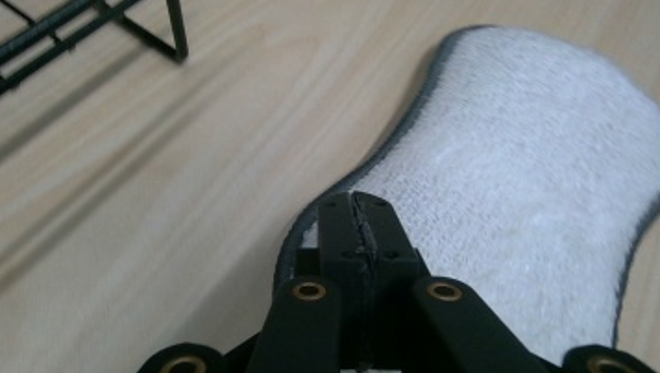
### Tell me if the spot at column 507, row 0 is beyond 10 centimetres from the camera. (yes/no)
yes

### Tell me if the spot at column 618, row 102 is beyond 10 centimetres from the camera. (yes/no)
yes

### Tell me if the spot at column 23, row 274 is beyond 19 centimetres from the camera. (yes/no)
no

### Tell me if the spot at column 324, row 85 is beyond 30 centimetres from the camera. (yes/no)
no

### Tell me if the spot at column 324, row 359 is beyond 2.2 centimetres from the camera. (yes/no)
yes

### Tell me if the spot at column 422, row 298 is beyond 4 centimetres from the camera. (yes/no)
yes

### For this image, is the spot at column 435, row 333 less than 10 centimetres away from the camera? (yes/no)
yes

